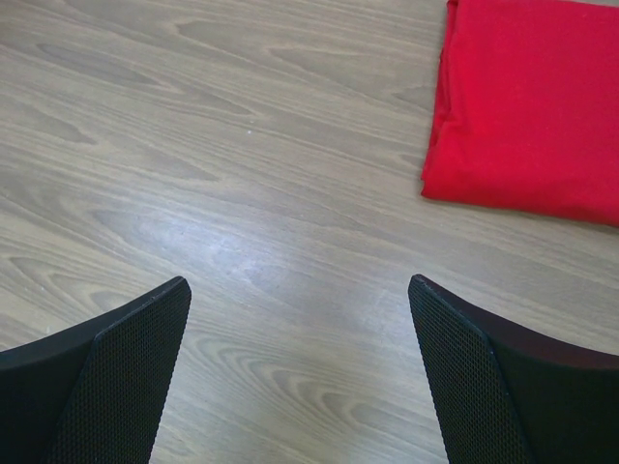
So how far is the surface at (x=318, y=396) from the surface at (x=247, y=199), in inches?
6.8 in.
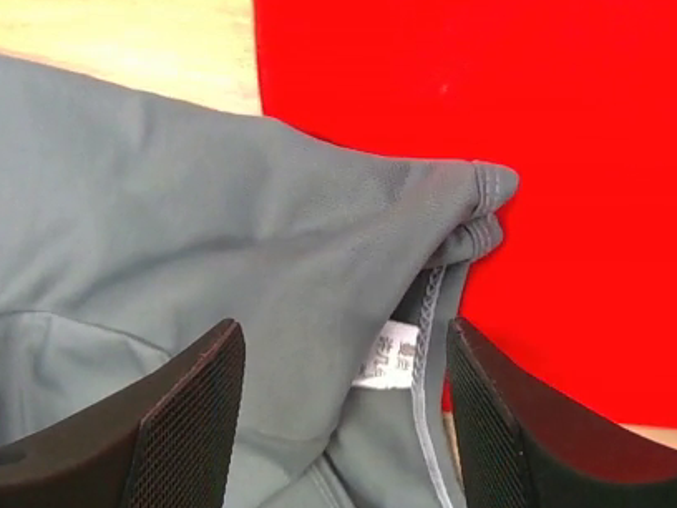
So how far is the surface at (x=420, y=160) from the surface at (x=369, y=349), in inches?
2.4 in.
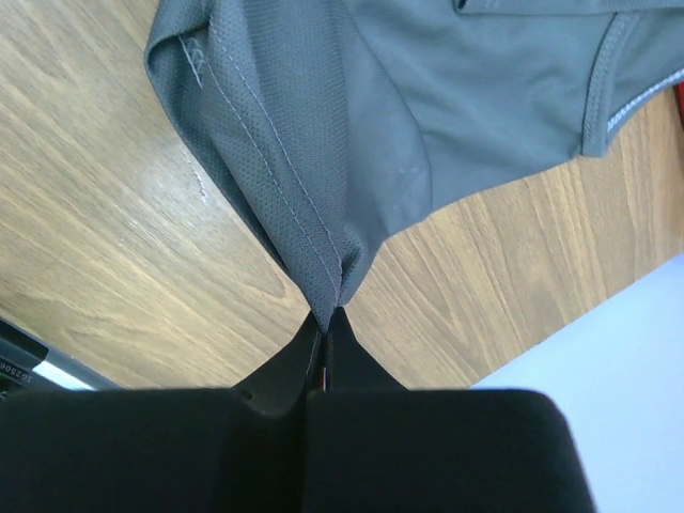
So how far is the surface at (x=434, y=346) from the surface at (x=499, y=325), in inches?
2.2 in.
